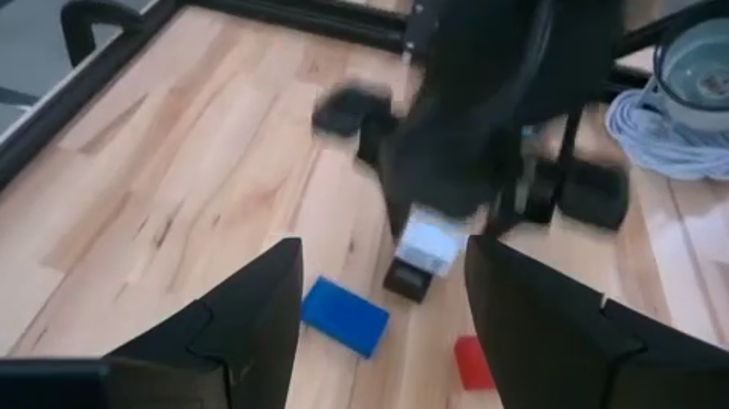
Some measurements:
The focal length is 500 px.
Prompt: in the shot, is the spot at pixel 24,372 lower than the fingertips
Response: Yes.

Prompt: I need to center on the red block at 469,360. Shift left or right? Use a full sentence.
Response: Compared with the jaws, the red block at 469,360 is off to the right.

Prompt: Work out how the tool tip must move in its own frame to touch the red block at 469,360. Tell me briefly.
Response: Go 7.9 cm right, 19.4 cm down and 19.2 cm forward.

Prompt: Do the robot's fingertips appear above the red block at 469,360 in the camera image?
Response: Yes.

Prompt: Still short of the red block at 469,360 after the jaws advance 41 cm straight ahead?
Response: No

